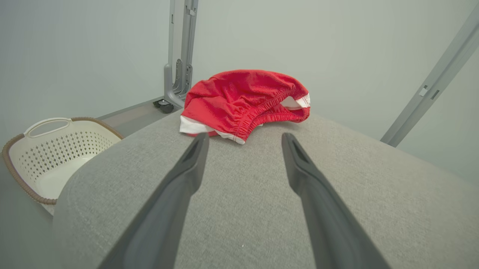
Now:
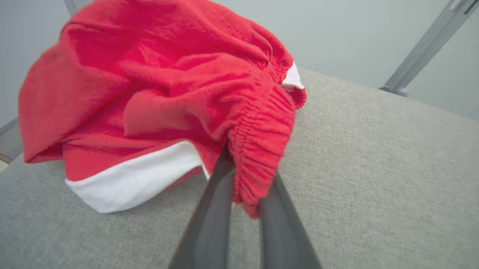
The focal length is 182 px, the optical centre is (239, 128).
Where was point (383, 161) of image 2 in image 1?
[346, 151]
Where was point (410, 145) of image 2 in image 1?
[365, 150]
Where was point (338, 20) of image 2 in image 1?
[341, 92]
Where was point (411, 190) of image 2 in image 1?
[358, 163]
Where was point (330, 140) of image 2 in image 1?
[320, 138]
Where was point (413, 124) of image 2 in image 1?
[371, 145]
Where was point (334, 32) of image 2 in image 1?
[338, 99]
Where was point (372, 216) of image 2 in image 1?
[334, 164]
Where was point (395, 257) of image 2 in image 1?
[342, 177]
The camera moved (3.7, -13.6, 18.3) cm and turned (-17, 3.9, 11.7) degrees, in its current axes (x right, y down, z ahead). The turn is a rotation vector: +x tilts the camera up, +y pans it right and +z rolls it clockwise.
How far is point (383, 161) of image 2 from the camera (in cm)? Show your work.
Match in image 1: (346, 151)
Lens distortion: small
Corrected for the turn = (346, 151) rotated by (17, -3.9, -11.7) degrees = (329, 76)
Shift in y = 76 - 161 = -85 px
Pixels from centre = 76 - 128 = -52 px
Depth = (focal length * move down - pixels from centre * move ahead) / shift = (182 * (-13.6) - (-52) * 18.3) / (-85) = (-2475.2 - (-951.6)) / (-85) = -1523.6 / (-85) = 17.9 cm
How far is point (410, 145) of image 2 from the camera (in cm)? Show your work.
Match in image 1: (365, 150)
Lens distortion: too large to triangulate
Depth ~ 19.7 cm
